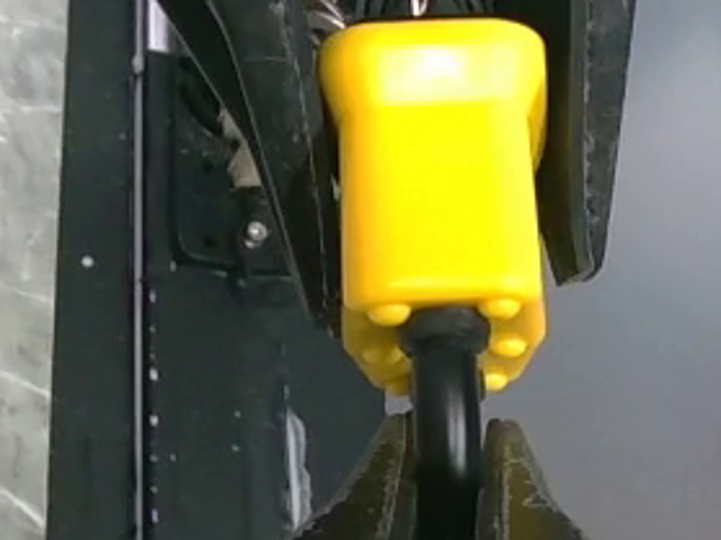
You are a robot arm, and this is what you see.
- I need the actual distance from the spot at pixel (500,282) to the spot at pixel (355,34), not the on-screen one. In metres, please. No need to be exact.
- Just about 0.03 metres.
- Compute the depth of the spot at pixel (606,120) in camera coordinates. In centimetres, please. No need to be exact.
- Close to 13 centimetres.
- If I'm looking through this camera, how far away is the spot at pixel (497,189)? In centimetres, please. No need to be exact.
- Somewhere near 12 centimetres.
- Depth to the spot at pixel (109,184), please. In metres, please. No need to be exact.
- That's 0.49 metres.
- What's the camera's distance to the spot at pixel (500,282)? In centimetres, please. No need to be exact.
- 11 centimetres from the camera.
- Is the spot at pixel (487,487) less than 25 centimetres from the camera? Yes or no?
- yes
